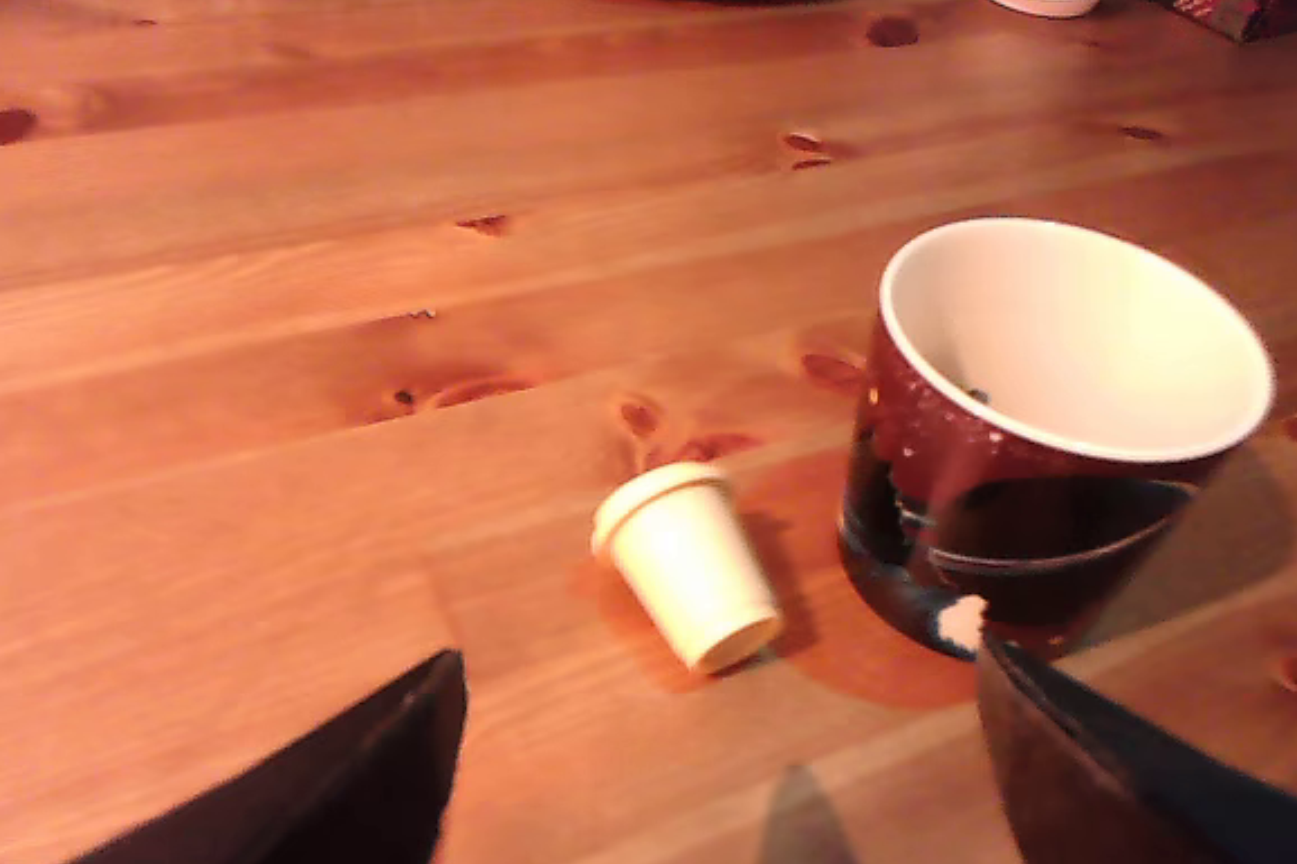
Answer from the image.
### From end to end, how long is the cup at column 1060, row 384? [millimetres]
106

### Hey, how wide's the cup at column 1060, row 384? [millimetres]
75

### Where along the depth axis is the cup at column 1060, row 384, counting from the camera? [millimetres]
262

